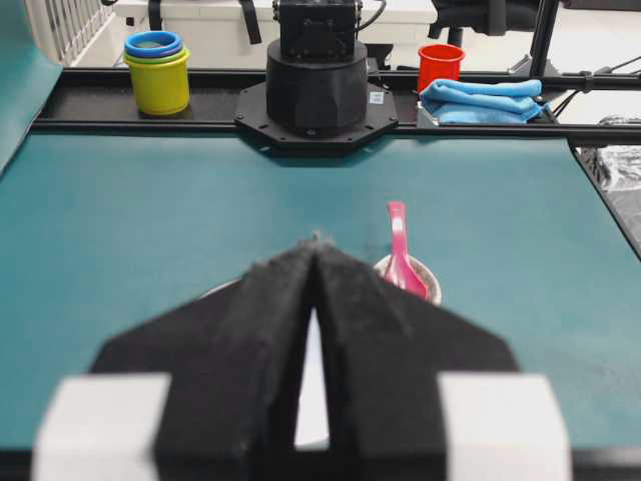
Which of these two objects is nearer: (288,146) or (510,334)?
(510,334)

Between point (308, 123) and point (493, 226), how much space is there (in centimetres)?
26.9

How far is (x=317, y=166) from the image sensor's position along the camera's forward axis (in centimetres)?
79.2

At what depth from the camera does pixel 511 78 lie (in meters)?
1.019

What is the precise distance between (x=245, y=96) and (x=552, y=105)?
0.503 meters

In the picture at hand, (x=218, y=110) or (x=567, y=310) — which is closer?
(x=567, y=310)

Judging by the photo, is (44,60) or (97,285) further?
(44,60)

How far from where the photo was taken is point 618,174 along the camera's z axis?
95.9 centimetres

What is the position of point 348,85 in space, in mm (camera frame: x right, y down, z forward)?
(49, -189, 801)

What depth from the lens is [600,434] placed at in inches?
18.50

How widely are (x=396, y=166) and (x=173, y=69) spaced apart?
33.1 centimetres

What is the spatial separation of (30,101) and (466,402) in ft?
2.948

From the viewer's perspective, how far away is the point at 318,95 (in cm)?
79.4

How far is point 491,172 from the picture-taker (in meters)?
0.791

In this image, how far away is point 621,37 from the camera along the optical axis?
382.2 cm

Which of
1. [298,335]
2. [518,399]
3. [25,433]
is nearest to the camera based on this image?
[518,399]

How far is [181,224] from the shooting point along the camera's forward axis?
678 mm

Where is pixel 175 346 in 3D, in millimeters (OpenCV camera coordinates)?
(-15, 12, 70)

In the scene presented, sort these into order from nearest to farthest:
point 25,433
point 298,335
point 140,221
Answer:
point 298,335 < point 25,433 < point 140,221

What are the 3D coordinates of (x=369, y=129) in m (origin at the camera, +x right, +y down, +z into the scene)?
(0.078, -0.139, 0.834)

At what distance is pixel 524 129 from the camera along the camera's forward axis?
87.5 cm

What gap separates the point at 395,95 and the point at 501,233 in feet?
1.251

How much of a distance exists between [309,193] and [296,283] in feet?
2.119
